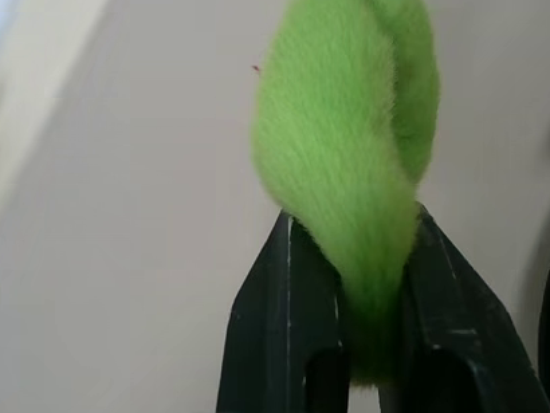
**Camera distance of the surface at (529,317)?
Options: 6 cm | 12 cm | 3 cm | 23 cm**
12 cm

**Let me know the depth of the fuzzy lime-green ball located at (345,149).
Options: 13 cm | 7 cm | 4 cm**
7 cm

**What is the Euclidean distance between the surface at (486,322) and the fuzzy lime-green ball located at (345,149)?
Options: 3 cm | 5 cm**
3 cm

